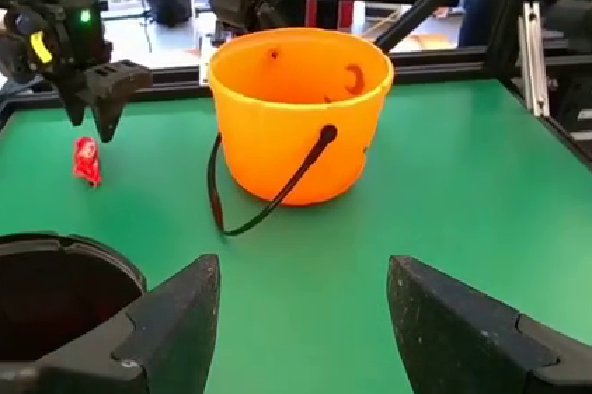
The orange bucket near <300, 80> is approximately 14.8 cm in width.
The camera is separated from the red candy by 54.6 cm.
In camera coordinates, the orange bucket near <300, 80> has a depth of 52.9 cm.
